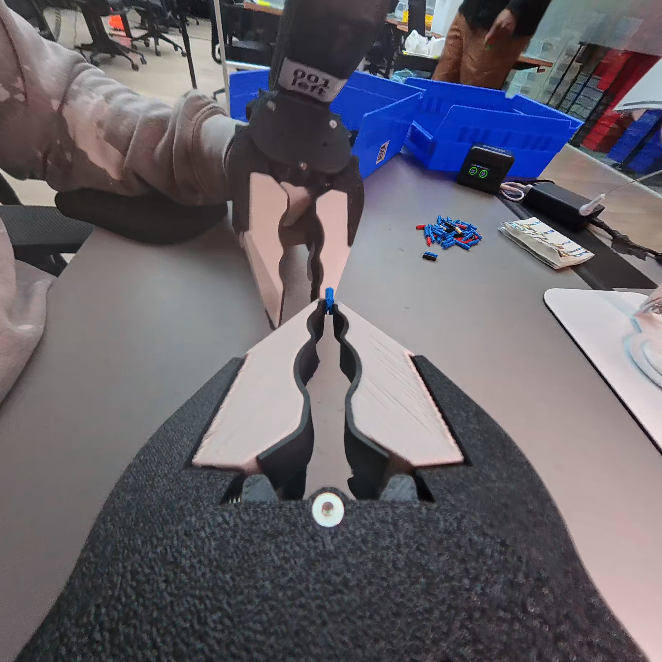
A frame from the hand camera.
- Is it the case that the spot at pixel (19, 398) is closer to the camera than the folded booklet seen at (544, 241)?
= Yes.
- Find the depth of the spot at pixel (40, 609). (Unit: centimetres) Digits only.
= 12.3
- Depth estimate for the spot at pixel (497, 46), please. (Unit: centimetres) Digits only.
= 152.1
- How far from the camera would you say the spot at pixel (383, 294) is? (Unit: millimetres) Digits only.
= 290
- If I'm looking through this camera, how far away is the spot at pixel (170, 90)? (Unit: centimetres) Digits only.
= 292.8
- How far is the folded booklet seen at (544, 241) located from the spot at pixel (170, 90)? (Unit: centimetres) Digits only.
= 403.5
